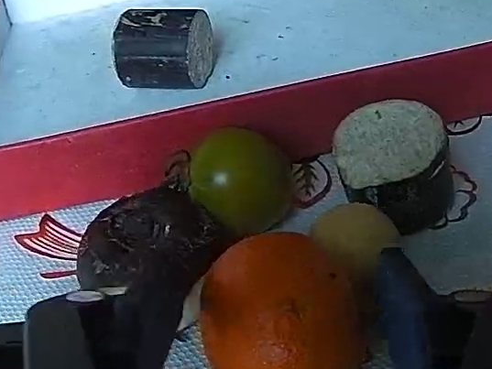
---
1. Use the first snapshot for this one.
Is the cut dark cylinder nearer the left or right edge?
left
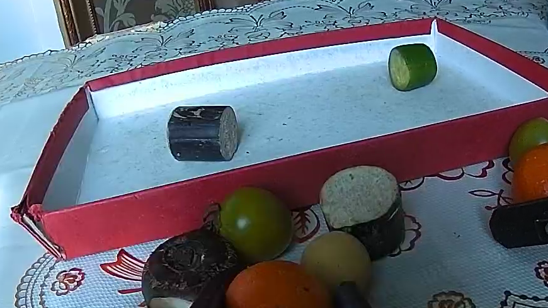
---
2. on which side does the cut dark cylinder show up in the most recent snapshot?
right
